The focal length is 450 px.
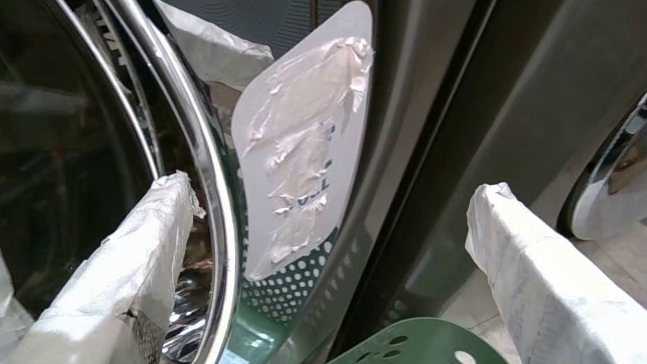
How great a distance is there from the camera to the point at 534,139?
0.273 meters

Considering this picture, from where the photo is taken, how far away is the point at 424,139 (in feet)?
0.874

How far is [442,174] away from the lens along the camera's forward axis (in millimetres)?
288

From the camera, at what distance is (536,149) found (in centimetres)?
28.3

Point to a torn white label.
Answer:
(300, 146)

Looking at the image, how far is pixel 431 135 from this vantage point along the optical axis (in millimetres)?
266

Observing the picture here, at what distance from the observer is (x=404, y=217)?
319 mm

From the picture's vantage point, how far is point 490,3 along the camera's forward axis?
0.209m
